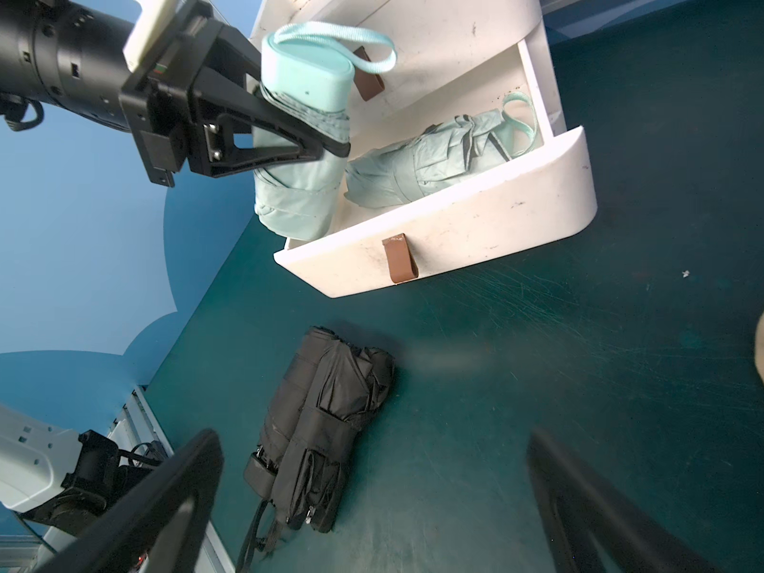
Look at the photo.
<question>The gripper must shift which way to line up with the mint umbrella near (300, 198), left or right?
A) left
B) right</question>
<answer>A)</answer>
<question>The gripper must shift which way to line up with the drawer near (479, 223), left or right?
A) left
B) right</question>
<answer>B)</answer>
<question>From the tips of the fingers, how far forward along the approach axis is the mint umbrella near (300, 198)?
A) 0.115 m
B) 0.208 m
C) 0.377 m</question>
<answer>B)</answer>
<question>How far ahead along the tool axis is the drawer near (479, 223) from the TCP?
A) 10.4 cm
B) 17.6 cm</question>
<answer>B)</answer>
